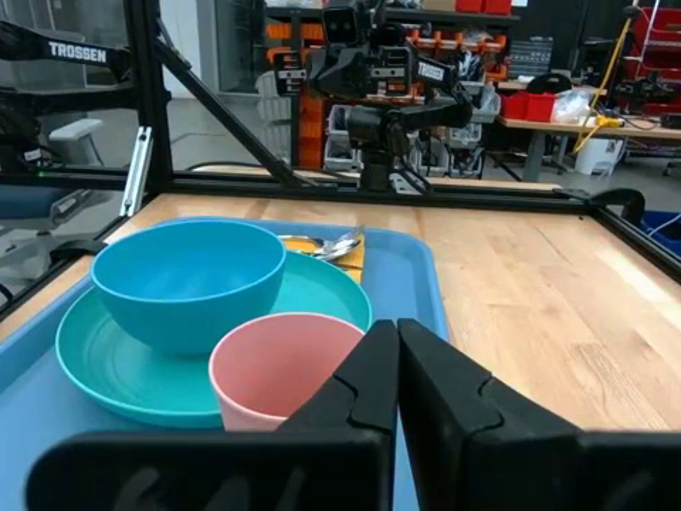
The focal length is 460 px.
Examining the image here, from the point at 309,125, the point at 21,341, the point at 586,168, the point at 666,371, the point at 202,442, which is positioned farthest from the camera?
the point at 586,168

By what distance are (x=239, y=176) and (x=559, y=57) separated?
14.243 feet

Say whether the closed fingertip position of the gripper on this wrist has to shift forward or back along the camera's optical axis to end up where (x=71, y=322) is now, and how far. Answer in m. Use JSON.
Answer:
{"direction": "forward", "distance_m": 0.243}

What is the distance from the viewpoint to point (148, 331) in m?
0.320

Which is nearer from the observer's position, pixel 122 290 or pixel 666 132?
pixel 122 290

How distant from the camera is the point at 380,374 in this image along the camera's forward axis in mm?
75

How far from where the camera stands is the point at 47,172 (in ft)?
2.549

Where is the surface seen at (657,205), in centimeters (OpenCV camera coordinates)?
(236.2, -37.6, 335.1)

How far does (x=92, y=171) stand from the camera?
80.5cm

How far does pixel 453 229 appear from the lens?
2.234 feet

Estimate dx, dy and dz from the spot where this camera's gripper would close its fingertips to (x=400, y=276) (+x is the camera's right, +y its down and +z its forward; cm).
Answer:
(5.7, 0.4, 42.3)

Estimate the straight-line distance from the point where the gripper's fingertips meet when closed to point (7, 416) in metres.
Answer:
0.327

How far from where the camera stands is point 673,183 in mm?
3910

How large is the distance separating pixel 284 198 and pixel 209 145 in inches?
135.63

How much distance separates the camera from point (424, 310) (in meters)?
0.449

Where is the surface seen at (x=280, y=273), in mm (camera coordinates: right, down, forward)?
(-46, 14, 356)

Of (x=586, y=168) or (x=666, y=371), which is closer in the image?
(x=666, y=371)

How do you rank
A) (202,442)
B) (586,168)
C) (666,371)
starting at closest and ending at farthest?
(202,442) → (666,371) → (586,168)

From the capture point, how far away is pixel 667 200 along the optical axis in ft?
11.397

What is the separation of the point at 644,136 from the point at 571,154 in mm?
2418

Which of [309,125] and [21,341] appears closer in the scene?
[21,341]

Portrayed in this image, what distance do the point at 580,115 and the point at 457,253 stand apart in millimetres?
2024

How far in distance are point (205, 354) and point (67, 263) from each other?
28.3 cm

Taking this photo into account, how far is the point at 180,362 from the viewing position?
0.352m

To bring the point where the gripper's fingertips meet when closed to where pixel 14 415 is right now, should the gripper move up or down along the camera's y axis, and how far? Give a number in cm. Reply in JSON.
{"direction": "down", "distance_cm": 9.0}

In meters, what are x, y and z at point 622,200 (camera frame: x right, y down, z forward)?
(0.466, -0.091, 0.746)

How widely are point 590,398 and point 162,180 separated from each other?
0.679 m
